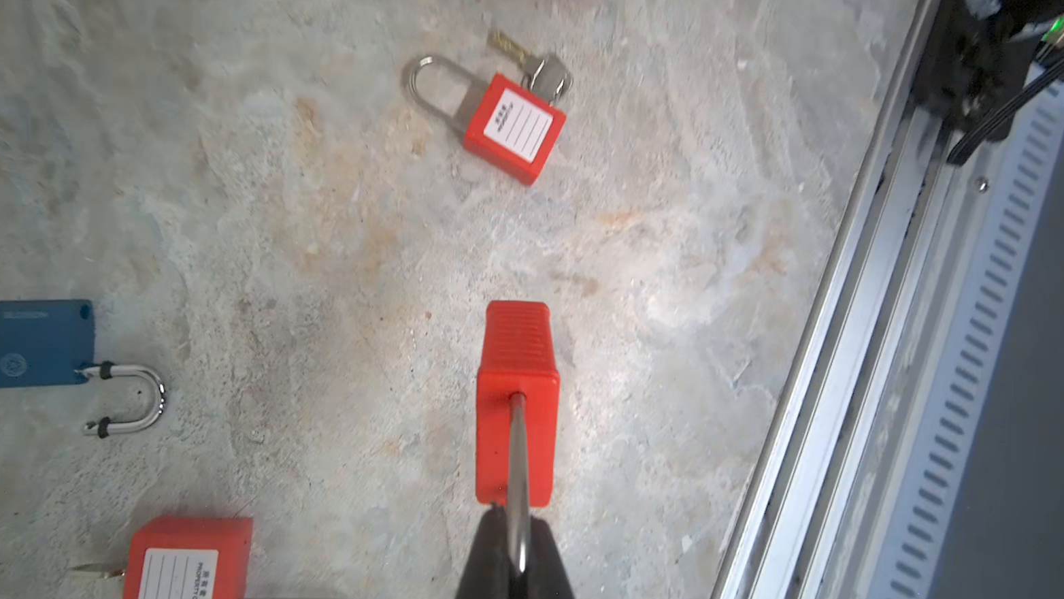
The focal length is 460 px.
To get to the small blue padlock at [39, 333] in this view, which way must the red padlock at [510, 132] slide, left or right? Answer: Left
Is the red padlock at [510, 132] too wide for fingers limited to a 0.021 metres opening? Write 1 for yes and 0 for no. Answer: 1
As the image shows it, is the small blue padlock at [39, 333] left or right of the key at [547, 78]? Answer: Left
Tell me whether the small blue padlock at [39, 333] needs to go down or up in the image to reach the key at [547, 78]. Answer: Up
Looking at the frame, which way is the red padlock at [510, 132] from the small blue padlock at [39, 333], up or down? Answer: Up
